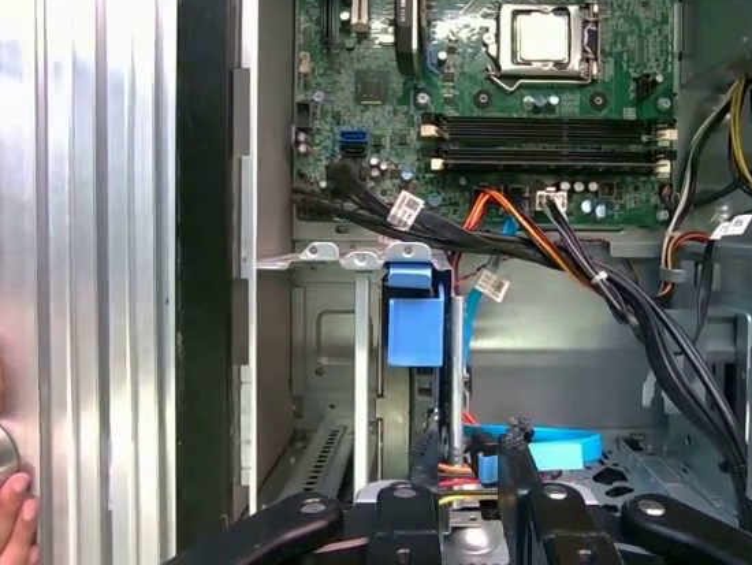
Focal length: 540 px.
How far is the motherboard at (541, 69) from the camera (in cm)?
34.8
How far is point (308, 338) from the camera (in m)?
0.361
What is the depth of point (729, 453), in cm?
24.0
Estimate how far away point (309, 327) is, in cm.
36.1
